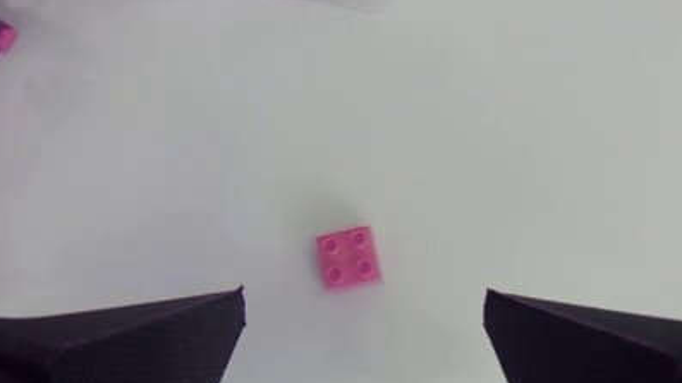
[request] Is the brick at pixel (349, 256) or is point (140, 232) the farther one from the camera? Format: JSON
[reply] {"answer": "point (140, 232)"}
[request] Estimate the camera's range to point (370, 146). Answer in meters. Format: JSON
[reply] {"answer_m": 0.25}
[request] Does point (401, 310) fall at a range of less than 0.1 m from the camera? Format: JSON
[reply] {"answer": false}
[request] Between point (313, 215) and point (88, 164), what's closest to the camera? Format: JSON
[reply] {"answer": "point (313, 215)"}
